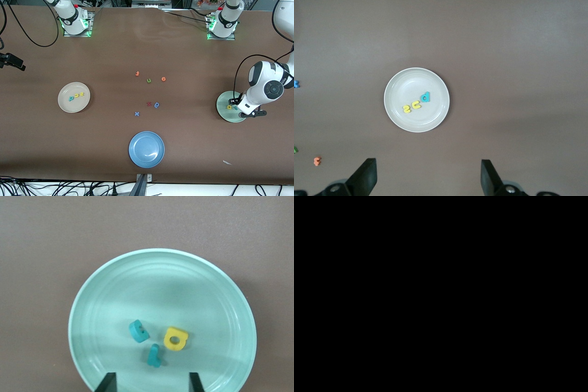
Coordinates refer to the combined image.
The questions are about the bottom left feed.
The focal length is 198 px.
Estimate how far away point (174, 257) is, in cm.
19.0
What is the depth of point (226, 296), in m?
0.20
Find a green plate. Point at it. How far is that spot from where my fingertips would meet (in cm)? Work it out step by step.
Where the fingertips would meet: pixel (152, 381), depth ≈ 16.4 cm
Green plate: pixel (214, 284), depth ≈ 19.7 cm
Ahead = object depth − fingertip depth = 19.7 − 16.4 = 3.3 cm
Right of the fingertips ≈ 6.0 cm
Down from the fingertips ≈ -8.5 cm
Straight-line distance = √(ahead² + right² + down²) = √(3.3² + 6.0² + (-8.5)²) = 10.9 cm
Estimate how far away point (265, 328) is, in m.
0.22
